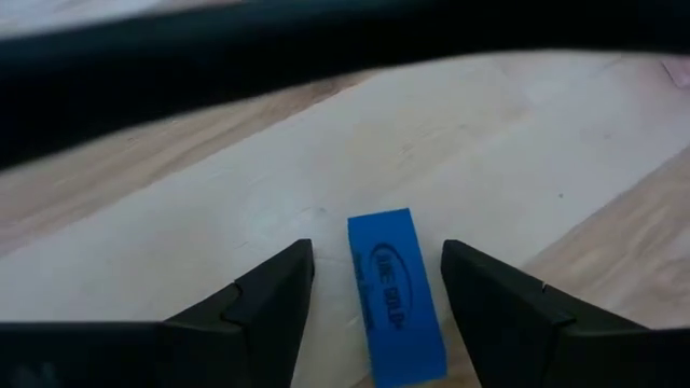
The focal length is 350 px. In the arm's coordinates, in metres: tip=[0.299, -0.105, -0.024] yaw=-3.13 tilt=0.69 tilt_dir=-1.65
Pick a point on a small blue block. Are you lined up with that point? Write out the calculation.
Small blue block: pixel (394, 293)
Where the gripper would land if lowered straight down: (379, 258)
Gap right in the picture ≈ 0.002 m
Gap up in the picture ≈ -0.012 m
Picture right, in the arm's axes = (cos(yaw), sin(yaw)) = (cos(-3.13), sin(-3.13)) = (-1.000, -0.012)
Picture up, in the arm's axes = (-sin(yaw), cos(yaw)) = (0.012, -1.000)
Move = gap right × picture right + gap up × picture up = 0.002 × (-1.000, -0.012) + (-0.012) × (0.012, -1.000) = (-0.002, 0.012) m
Goal = tip + move = (0.299, -0.105) + (-0.002, 0.012) = (0.297, -0.093) m
Distance to move = √((-0.002)² + 0.012²) = 0.012 m
Lined up (within 0.02 m)? 0.012 < 0.02, so yes
